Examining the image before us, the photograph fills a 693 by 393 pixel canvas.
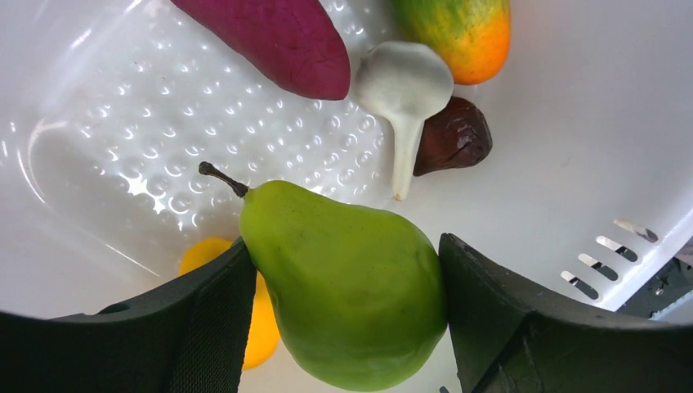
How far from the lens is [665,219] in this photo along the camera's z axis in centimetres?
15.3

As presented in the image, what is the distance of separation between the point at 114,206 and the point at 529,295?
24.7cm

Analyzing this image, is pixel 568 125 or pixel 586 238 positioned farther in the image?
pixel 568 125

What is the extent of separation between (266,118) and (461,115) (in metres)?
0.129

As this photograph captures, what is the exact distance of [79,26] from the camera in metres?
0.192

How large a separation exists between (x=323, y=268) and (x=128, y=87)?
17.8 cm

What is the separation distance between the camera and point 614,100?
18.0 centimetres

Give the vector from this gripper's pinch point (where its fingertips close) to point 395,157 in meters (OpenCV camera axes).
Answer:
(0.031, -0.047, 0.106)

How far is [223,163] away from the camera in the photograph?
9.38 inches

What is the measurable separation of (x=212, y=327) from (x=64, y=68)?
0.645 ft

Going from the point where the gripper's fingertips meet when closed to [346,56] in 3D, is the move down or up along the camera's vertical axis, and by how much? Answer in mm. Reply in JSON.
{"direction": "up", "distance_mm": 97}

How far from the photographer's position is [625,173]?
0.563 ft

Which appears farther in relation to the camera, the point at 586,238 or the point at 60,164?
the point at 60,164

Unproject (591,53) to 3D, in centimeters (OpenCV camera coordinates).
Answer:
(12.5, -7.4, 18.2)

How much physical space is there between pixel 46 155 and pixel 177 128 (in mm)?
77

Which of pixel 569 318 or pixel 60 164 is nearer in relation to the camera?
pixel 569 318

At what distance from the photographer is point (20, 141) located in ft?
0.672

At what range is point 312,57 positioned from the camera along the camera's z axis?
0.184m

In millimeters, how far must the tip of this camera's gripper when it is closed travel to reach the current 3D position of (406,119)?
118

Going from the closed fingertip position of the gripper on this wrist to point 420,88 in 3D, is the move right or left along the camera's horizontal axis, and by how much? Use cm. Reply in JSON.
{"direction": "right", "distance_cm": 4.1}

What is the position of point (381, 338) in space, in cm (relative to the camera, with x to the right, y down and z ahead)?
(0.9, 4.5, 11.2)

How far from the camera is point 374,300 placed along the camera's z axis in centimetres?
11.4

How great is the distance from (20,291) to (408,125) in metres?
0.267

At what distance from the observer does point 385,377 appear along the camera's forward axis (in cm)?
11.7

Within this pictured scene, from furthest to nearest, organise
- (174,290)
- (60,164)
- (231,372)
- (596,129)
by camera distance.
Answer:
(60,164) → (596,129) → (231,372) → (174,290)

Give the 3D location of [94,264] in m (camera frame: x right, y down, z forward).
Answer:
(-0.177, 0.047, 0.239)

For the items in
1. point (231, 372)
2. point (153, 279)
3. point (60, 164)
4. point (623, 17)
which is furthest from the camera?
point (153, 279)
